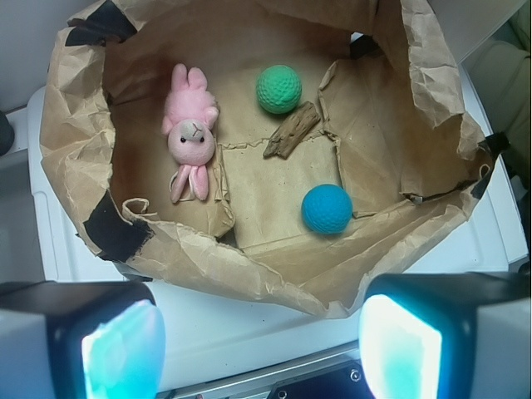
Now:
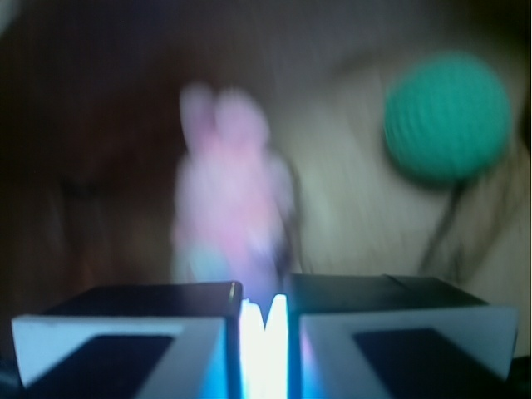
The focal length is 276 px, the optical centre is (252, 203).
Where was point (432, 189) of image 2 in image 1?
[276, 119]
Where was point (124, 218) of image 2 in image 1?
[130, 119]
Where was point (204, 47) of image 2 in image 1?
[184, 42]
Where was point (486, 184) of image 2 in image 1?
[293, 115]
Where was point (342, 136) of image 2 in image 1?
[242, 93]
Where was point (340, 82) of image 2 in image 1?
[243, 69]
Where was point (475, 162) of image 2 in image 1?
[283, 101]
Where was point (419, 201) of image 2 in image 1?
[270, 123]
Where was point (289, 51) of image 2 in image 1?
[221, 51]
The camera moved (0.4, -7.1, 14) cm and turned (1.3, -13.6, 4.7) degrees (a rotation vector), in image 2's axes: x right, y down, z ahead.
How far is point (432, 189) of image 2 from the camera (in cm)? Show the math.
Same point in image 1: (276, 119)
Lens distortion: too large to triangulate
Estimated depth ≈ 10.5 cm
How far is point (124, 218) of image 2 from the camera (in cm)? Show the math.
Same point in image 1: (130, 119)
Lens distortion: small
With the camera's turn undone = (130, 119) rotated by (-1.3, 13.6, -4.7) degrees = (197, 139)
Disparity in y = 139 − 218 = -79 px
Pixels from centre = 139 − 203 = -64 px
Depth = (focal length × move down − pixels from centre × move ahead) ÷ disparity = (276 × (-7.1) − (-64) × 14) ÷ (-79) = (-1959.6 − (-896)) ÷ (-79) = -1063.6 ÷ (-79) = 13.5 cm
